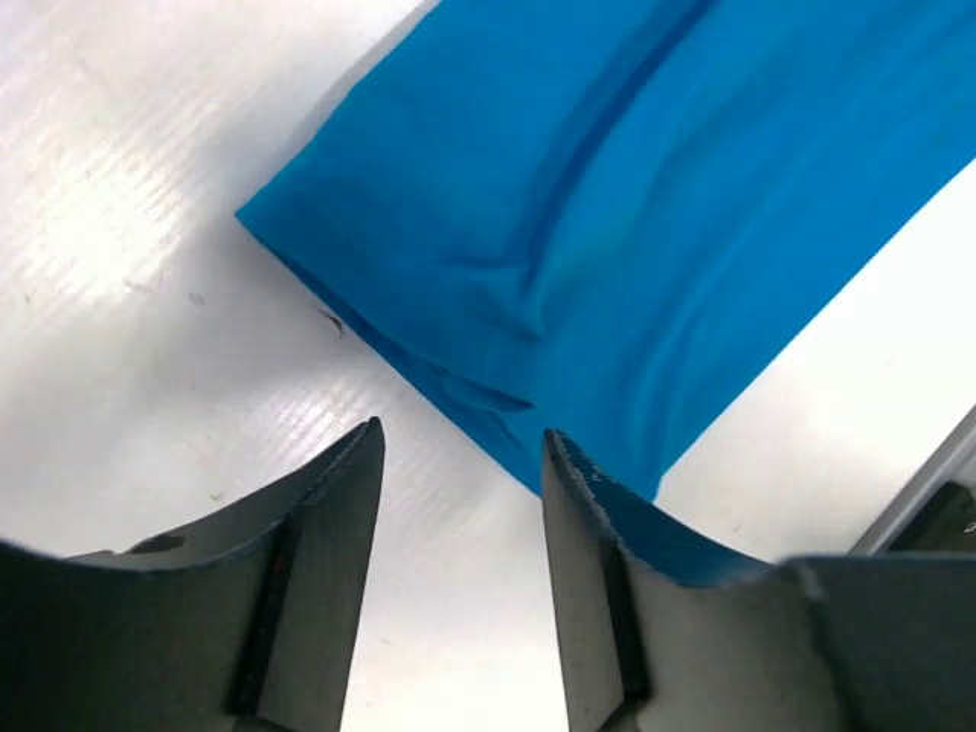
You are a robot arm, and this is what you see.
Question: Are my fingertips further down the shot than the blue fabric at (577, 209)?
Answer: Yes.

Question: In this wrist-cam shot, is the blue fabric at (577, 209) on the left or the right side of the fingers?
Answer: Right.

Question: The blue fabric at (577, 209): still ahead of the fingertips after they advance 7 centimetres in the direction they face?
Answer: Yes.

